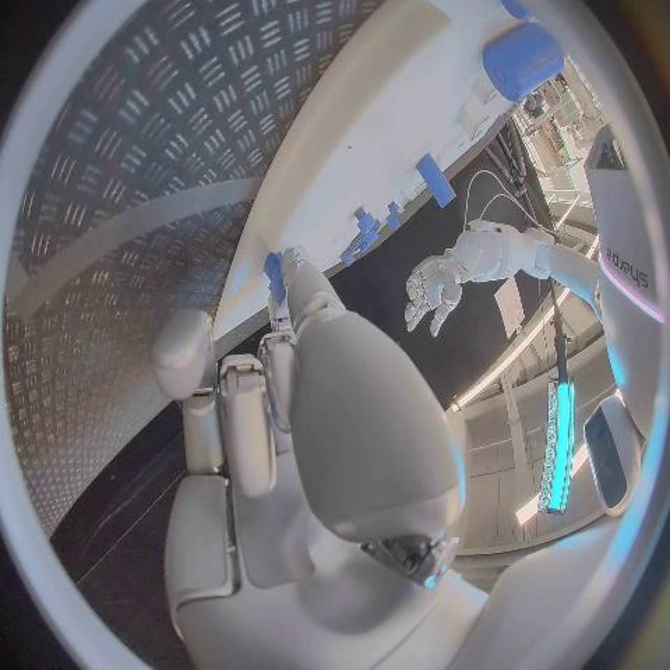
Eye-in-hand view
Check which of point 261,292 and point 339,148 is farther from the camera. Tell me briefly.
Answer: Point 261,292, I'd say.
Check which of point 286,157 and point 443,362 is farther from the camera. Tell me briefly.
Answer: Point 443,362, I'd say.
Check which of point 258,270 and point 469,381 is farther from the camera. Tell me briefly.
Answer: Point 469,381, I'd say.
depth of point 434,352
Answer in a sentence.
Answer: That's 1180 millimeters.
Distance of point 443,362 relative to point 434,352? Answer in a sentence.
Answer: That's roughly 92 millimeters.
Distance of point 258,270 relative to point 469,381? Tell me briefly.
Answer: About 1527 millimeters apart.
